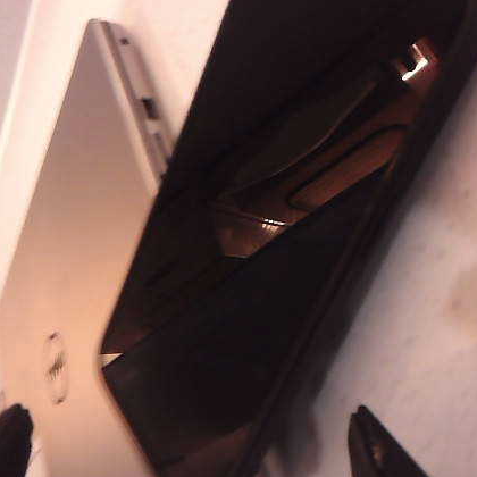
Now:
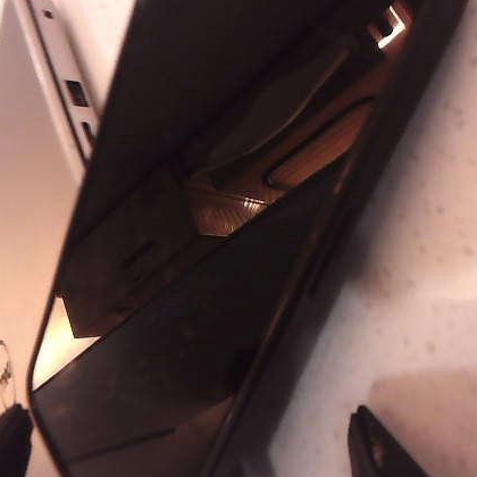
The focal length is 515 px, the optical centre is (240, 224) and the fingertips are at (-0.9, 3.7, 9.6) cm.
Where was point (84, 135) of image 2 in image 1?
[156, 145]
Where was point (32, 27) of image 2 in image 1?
[111, 53]
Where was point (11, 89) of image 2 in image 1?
[87, 106]
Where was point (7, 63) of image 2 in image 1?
[84, 83]
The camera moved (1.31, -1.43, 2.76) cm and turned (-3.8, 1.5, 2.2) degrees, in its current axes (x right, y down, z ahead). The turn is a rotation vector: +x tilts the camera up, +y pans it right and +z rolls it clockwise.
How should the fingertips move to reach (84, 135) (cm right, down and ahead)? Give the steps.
Match in image 1: (156, 145)
Lens distortion: small
Without the rotation = (156, 145) rotated by (3.8, -1.5, -2.2) degrees = (137, 113)
Shift in x = 137 − 84 = 53 px
Pixels from centre = 137 − 240 = -103 px
Depth = (focal length × move right − pixels from centre × move ahead) / shift = (515 × 1.31 − (-103) × 2.76) / 53 = (674.65 − (-284.28)) / 53 = 958.93 / 53 = 18.1 cm
Right of the camera = (x − centre x) × depth / focal length = (84 − 240) × 18.1 / 515 = -5.5 cm
Down from the camera = (y − centre y) × depth / focal length = (135 − 224) × 18.1 / 515 = -3.1 cm
Offset = (right, down, depth) − fingertips = (-5.5, -3.1, 18.1) − (-0.9, 3.7, 9.6) = (-4.6, -6.8, 8.5) cm
If I closed now, would that point be between the fingertips? no
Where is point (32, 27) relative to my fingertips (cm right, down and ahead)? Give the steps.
Match in image 1: (111, 53)
Lens distortion: small
Without the rotation = (111, 53) rotated by (3.8, -1.5, -2.2) degrees = (86, 18)
Shift in x = 86 − 32 = 54 px
Pixels from centre = 86 − 240 = -154 px
Depth = (focal length × move right − pixels from centre × move ahead) / shift = (515 × 1.31 − (-154) × 2.76) / 54 = (674.65 − (-425.04)) / 54 = 1099.69 / 54 = 20.4 cm
Right of the camera = (x − centre x) × depth / focal length = (32 − 240) × 20.4 / 515 = -8.2 cm
Down from the camera = (y − centre y) × depth / focal length = (27 − 224) × 20.4 / 515 = -7.8 cm
Offset = (right, down, depth) − fingertips = (-8.2, -7.8, 20.4) − (-0.9, 3.7, 9.6) = (-7.3, -11.5, 10.8) cm
If I closed now, would that point be between the fingertips? no
